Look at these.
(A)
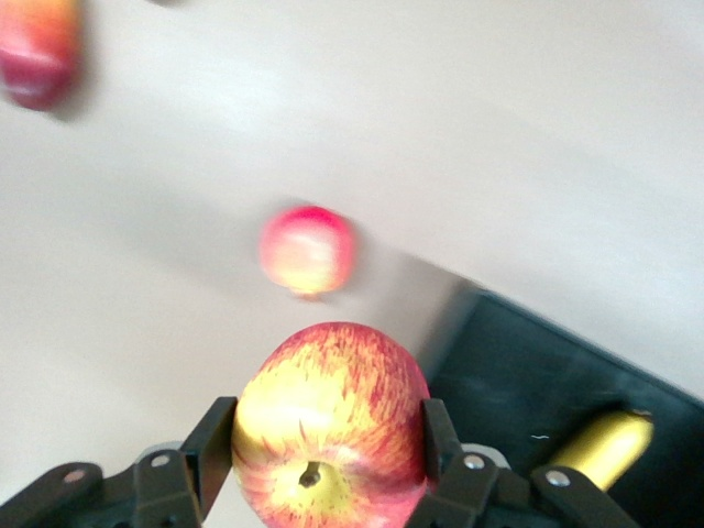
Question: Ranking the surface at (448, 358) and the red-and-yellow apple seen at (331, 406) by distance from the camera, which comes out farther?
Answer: The surface at (448, 358), it's more distant.

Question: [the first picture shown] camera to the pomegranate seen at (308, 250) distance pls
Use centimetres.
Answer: Somewhere near 35.5 centimetres.

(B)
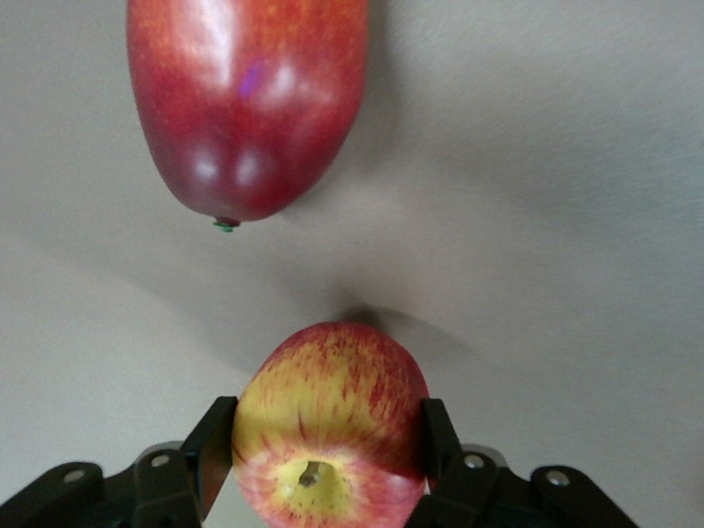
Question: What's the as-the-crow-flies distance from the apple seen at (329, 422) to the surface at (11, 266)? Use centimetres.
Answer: They're about 20.7 centimetres apart.

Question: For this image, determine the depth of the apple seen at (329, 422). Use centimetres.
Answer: 13.0 centimetres, roughly.

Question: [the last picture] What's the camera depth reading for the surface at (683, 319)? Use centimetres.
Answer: That's 16.8 centimetres.

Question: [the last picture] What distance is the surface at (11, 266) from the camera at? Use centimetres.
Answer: Close to 22.7 centimetres.

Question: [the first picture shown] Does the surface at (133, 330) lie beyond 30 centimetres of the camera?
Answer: Yes.

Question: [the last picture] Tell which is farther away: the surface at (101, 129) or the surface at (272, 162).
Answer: The surface at (101, 129), I'd say.

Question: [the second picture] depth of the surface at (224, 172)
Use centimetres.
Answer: About 11.4 centimetres from the camera.

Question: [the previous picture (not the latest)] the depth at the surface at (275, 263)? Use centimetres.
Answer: Approximately 36.9 centimetres.

